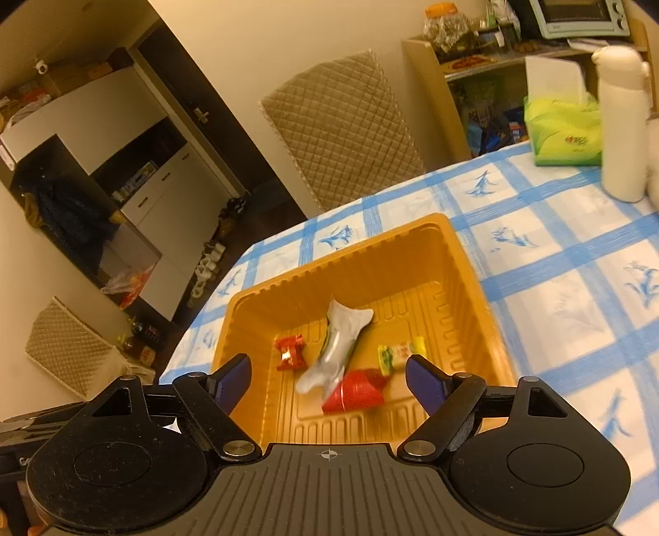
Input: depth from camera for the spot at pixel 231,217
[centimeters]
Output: Around 276.6 cm
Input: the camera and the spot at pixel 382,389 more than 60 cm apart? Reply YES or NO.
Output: NO
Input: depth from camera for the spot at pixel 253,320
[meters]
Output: Around 0.378 m
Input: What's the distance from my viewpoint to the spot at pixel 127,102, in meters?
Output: Around 1.903 m
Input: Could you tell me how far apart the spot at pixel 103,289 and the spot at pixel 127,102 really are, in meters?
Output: Around 1.624 m
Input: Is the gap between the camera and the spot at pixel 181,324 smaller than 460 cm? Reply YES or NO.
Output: YES
